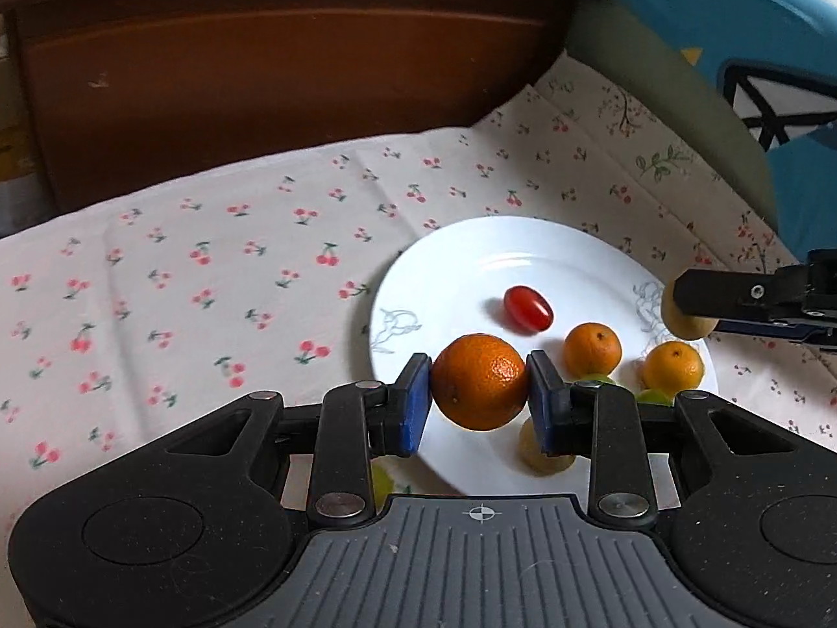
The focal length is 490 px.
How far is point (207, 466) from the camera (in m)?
0.063
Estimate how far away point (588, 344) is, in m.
0.248
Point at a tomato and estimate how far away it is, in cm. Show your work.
Location: (527, 309)
Edges: (508, 289), (547, 328)
Size in the image = √((547 - 508)² + (328 - 289)²) = 55 px
True size ≈ 3.1 cm
Depth = focal length × true size / size in the image = 490 × 3.1 / 55 = 27.6 cm
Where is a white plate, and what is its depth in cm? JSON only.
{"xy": [444, 289], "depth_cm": 27.4}
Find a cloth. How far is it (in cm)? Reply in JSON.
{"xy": [123, 318], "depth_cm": 20.3}
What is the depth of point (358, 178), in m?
0.333
